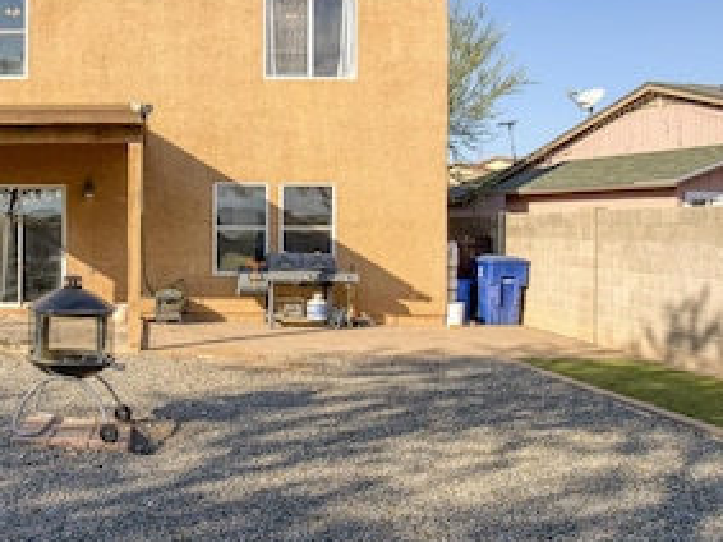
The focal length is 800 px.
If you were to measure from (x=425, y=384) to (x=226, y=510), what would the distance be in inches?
182

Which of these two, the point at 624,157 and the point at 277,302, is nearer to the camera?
the point at 277,302

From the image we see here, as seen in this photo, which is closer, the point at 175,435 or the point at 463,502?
the point at 463,502

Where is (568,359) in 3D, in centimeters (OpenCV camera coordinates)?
(262, 113, 1138)

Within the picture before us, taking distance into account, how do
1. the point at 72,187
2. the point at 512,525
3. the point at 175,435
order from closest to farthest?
the point at 512,525, the point at 175,435, the point at 72,187

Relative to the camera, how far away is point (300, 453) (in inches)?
248

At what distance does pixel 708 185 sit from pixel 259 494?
15147 mm

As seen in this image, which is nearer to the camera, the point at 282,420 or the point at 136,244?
the point at 282,420

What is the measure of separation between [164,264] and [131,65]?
359cm

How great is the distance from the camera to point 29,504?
4.71 m

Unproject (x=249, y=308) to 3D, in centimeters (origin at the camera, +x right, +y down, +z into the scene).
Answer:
(-202, 64, 1390)

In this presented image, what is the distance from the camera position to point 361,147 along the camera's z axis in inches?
560

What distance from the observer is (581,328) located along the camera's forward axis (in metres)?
13.5

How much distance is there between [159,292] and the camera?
1309cm

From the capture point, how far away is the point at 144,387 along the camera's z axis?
8.41 m

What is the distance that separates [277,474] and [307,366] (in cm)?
428

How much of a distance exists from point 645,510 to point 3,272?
1127 centimetres

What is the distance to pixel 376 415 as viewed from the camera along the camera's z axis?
7737 mm

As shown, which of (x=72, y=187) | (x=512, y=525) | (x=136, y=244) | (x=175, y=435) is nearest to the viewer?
(x=512, y=525)

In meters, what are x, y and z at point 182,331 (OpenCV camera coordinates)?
(-2.84, 0.94, 12.30)

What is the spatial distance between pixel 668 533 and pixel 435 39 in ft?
35.9

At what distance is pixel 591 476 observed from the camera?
20.1ft

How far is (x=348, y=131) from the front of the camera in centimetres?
1417
